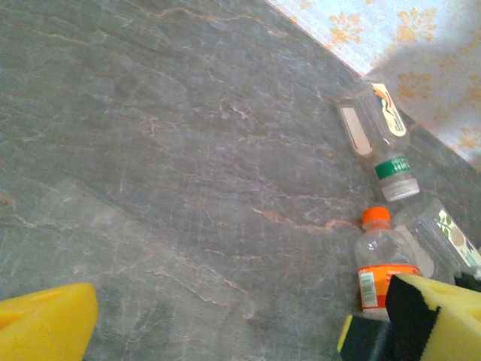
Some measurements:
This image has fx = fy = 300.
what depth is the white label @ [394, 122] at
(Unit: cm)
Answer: The white label @ [394, 122] sits about 37.0 centimeters away.
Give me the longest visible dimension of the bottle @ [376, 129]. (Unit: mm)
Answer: My estimate is 163 millimeters.
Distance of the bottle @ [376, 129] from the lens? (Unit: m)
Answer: Estimated at 0.371 meters.
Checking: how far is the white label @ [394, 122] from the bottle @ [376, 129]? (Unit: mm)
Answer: About 24 millimeters.
